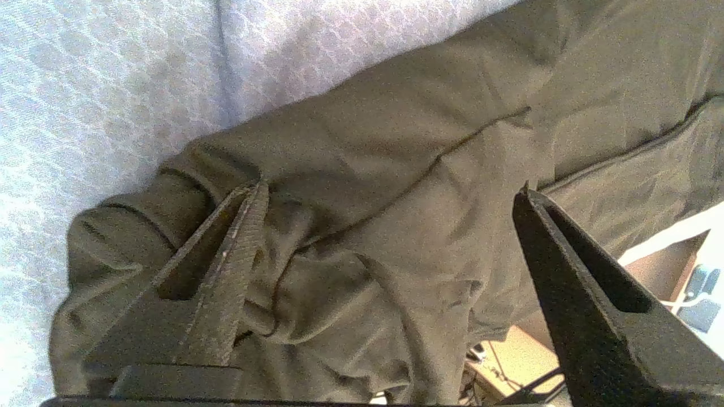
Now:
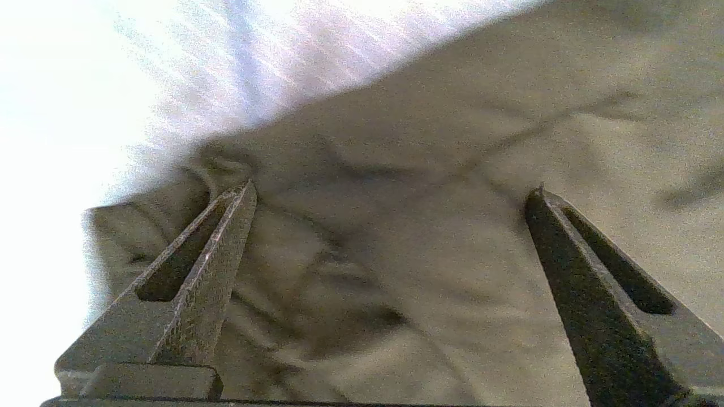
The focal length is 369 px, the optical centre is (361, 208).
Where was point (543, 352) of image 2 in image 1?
[448, 302]
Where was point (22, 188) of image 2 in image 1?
out of view
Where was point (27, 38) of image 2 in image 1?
out of view
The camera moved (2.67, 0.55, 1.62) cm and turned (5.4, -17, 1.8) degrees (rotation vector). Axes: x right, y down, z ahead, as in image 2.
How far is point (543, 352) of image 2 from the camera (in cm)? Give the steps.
In image 1: (448, 302)
Lens distortion: small
With the camera's turn undone = (448, 302) rotated by (-5.4, 17, -1.8) degrees = (586, 350)
Parallax in x = 586 − 543 = 43 px
Pixels from centre = 586 − 361 = 225 px
Depth = (focal length × move right − pixels from centre × move ahead) / parallax = (369 × 2.67 − 225 × 1.62) / 43 = (985.23 − 364.5) / 43 = 620.73 / 43 = 14.4 cm
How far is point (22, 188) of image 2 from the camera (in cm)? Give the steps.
In image 1: out of view, so can't triangulate
Depth by eye ≈ 10.5 cm
